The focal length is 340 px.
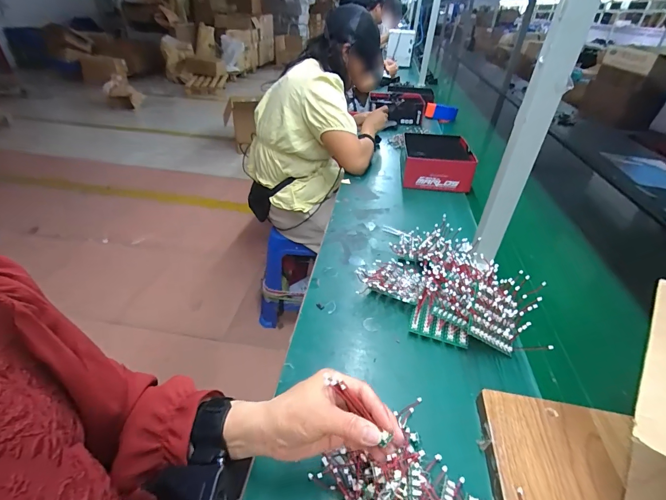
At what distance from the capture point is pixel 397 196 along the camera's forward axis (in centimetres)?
90.6

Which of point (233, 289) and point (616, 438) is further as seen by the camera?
point (233, 289)

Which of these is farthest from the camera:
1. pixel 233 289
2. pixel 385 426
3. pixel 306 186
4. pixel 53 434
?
pixel 233 289

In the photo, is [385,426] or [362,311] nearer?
[385,426]

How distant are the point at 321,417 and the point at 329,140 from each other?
2.797 ft

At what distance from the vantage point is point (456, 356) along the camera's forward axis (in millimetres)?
496

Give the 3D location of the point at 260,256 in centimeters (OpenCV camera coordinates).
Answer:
(-40.2, 3.3, 186.0)

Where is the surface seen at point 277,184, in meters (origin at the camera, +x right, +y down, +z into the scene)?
(-0.195, -0.227, 1.164)

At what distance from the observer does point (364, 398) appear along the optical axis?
311 millimetres

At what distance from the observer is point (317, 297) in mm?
580

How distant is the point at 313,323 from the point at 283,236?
770mm

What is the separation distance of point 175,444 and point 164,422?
24 millimetres

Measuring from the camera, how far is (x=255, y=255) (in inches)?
74.31

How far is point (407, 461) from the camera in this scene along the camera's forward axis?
1.155 ft

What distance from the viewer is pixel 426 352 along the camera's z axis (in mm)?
503

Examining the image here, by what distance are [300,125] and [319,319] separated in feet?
2.25

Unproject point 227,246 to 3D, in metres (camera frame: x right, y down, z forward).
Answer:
(-0.630, -0.022, 2.006)

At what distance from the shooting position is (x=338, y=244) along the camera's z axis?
28.15 inches

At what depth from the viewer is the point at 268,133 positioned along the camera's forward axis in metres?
1.07

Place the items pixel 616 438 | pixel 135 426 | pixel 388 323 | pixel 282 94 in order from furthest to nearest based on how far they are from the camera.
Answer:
pixel 282 94, pixel 388 323, pixel 616 438, pixel 135 426

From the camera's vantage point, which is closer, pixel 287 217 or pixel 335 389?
pixel 335 389

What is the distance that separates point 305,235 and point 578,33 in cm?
93.2

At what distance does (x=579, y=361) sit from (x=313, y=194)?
1326 mm
